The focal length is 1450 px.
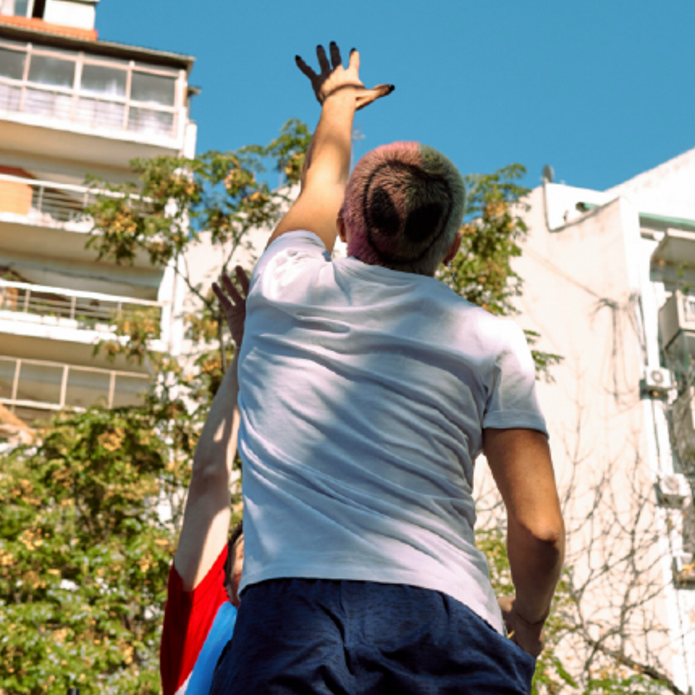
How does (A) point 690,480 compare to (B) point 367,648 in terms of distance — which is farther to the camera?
(A) point 690,480

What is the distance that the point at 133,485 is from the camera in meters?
13.2

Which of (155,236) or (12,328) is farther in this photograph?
(12,328)

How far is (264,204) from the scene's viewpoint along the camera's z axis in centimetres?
1351

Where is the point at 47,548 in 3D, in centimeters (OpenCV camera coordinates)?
(-239, 159, 1235)

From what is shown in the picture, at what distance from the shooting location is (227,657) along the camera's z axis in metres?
1.83

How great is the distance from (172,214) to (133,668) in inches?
177

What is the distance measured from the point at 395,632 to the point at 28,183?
1125 inches

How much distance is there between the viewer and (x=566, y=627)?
13461mm

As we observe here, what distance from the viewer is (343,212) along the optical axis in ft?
7.52

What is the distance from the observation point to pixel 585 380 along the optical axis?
28077 mm

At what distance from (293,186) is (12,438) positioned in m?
5.10

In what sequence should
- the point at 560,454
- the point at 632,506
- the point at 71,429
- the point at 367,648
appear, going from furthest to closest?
the point at 560,454
the point at 632,506
the point at 71,429
the point at 367,648

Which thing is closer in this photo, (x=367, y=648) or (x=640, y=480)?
(x=367, y=648)

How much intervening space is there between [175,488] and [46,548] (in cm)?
140

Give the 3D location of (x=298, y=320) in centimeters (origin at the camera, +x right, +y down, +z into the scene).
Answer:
(-7, -4, 208)

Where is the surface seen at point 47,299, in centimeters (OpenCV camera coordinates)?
(-569, -96, 2871)

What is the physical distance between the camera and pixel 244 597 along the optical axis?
1.86m

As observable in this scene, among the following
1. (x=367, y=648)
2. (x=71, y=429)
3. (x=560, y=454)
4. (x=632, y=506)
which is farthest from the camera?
(x=560, y=454)

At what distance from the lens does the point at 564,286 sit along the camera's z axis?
97.9 feet

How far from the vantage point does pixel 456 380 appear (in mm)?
1994

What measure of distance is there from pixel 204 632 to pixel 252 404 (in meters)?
0.56

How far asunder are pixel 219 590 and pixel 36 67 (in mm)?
29964
